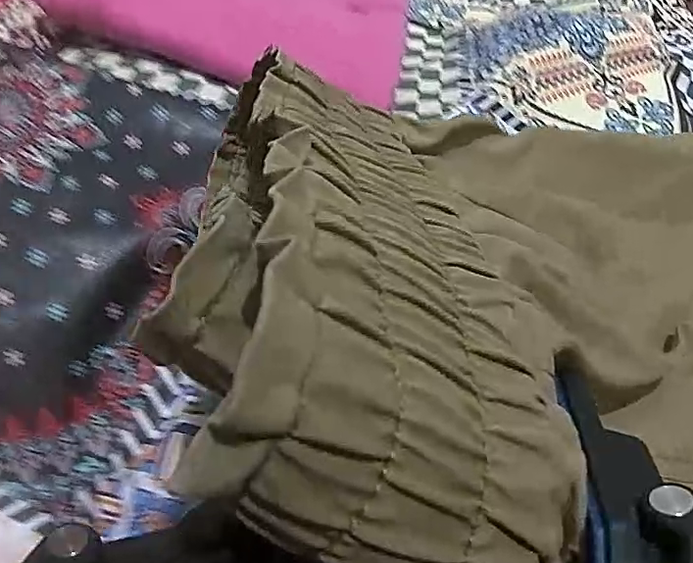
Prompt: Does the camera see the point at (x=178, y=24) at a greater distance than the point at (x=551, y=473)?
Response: yes

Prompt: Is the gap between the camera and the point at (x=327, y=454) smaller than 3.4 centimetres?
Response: no

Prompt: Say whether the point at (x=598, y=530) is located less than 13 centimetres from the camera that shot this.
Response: yes

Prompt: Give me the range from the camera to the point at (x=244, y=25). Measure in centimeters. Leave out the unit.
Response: 34.9

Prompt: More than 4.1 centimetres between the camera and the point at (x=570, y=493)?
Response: yes

